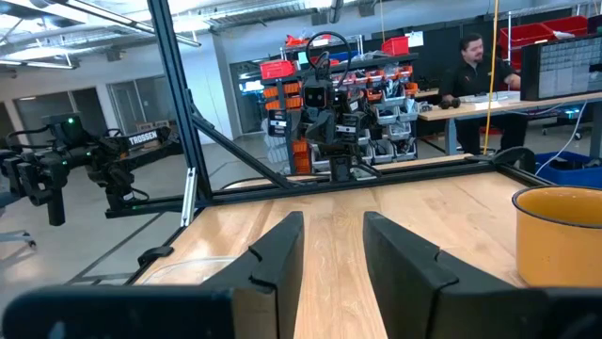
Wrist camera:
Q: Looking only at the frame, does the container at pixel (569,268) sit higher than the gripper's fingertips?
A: No.
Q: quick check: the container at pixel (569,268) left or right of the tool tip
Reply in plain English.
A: Right.
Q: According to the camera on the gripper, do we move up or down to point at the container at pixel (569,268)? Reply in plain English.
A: Move the hand down.
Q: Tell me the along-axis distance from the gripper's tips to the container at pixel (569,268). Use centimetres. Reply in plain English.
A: Around 15.0 cm forward.
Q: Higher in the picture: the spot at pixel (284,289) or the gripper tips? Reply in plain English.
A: In the picture, the gripper tips appear higher than the spot at pixel (284,289).
